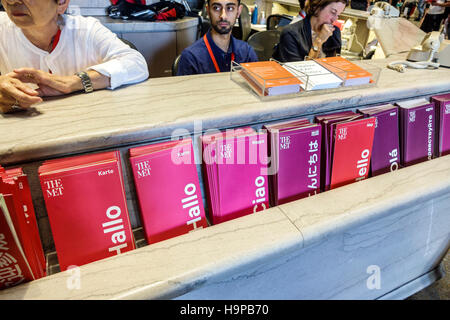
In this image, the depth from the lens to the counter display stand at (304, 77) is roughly 31.4 inches.
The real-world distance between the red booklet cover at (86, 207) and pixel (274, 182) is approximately 15.0 inches.
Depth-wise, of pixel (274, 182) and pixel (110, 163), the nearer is pixel (110, 163).
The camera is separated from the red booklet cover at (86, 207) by 24.4 inches.
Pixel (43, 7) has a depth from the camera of 32.7 inches.
